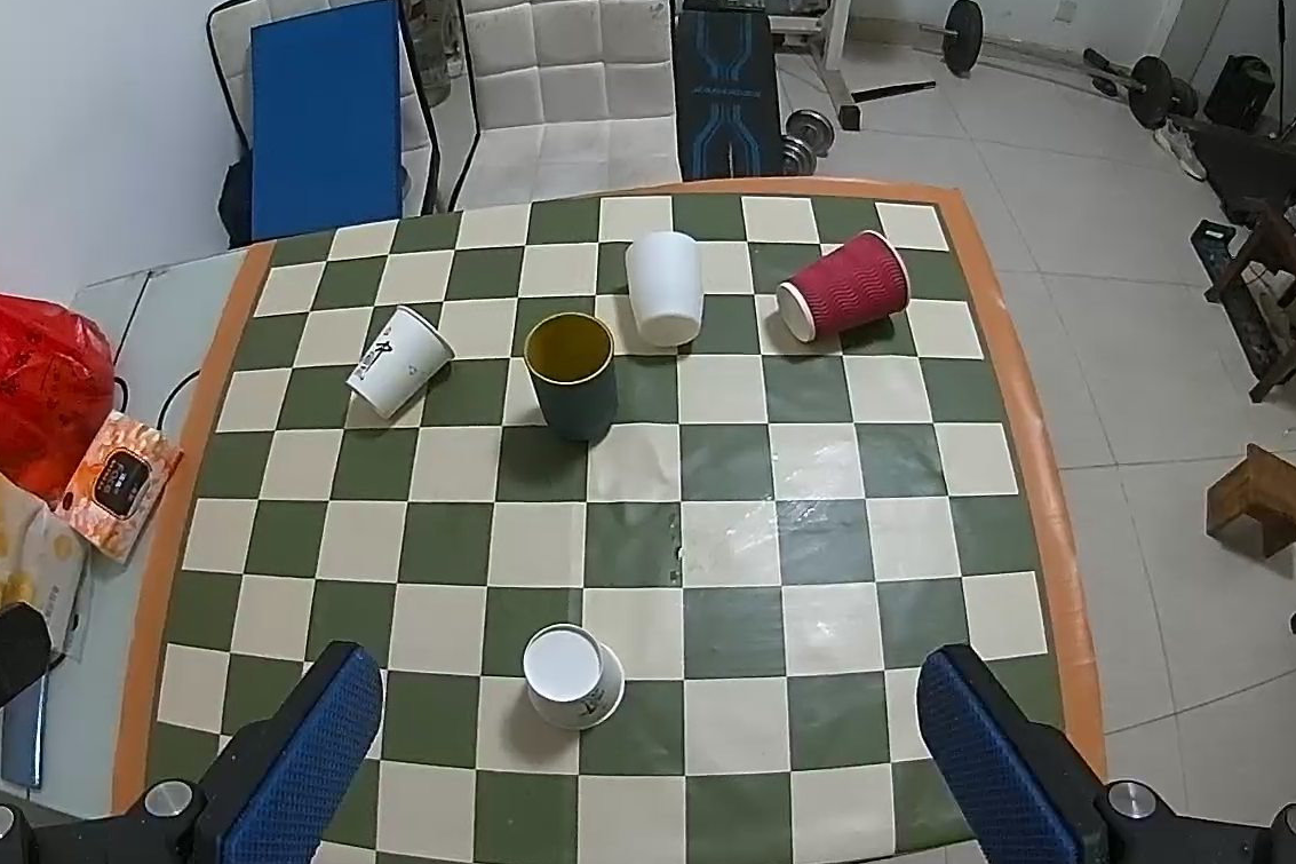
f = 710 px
- Seen from the camera, is the motion left or right when the hand shifts sideways from where the dark green cup at (566, 350) is to where the red cup at (858, 283) is?
a: right
b: left
- a: right
- Suppose an object were set at the exact midpoint of the dark green cup at (566, 350) and the red cup at (858, 283). Would it show up left of the dark green cup at (566, 350) in the image?
a: no
b: yes
- a: no
- Suppose the robot is aiming for the white paper cup at (407, 355) but is positioned above the plain white cup at (661, 262) by mistake. To fix this, should it move right or left?
a: left
b: right
- a: left
- If I tell someone standing where the camera is to look right of the plain white cup at (661, 262) to find the white paper cup at (407, 355), is that correct advice?
a: yes
b: no
- b: no
